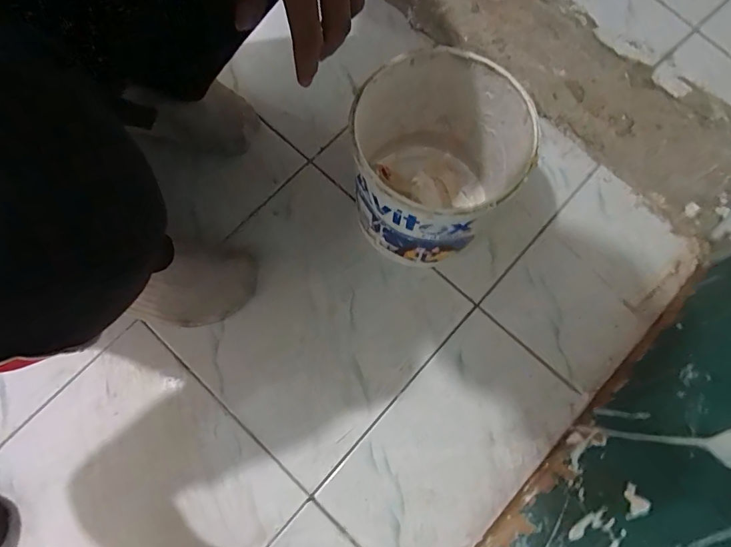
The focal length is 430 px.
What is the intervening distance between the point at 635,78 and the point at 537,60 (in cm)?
15.2

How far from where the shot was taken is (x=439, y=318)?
21.60 inches

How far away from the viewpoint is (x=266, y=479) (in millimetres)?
496

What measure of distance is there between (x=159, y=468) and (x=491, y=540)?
37.2cm

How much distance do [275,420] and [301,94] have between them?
0.457 metres

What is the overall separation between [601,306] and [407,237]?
278 mm

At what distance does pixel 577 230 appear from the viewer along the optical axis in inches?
22.93

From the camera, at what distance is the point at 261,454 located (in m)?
0.503

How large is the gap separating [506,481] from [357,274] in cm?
29.8

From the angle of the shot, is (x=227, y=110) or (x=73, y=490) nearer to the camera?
(x=73, y=490)

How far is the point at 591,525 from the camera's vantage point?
13.28 inches

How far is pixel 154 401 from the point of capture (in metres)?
0.521

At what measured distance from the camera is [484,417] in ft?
1.681

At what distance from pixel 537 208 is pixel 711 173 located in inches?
10.04

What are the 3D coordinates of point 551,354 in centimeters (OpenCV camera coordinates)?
(23.1, 10.1, 53.7)

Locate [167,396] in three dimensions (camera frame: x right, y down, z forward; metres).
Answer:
(-0.236, 0.146, 0.522)

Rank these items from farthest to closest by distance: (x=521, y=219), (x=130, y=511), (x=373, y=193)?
(x=521, y=219)
(x=130, y=511)
(x=373, y=193)

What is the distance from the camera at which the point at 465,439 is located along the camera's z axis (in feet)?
1.664

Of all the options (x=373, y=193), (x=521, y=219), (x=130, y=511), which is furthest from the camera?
(x=521, y=219)

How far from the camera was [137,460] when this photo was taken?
504 millimetres

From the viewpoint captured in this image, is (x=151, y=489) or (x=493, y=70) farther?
(x=151, y=489)

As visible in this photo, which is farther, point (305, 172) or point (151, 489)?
point (305, 172)

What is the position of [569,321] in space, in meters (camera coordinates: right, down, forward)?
(0.258, 0.060, 0.544)
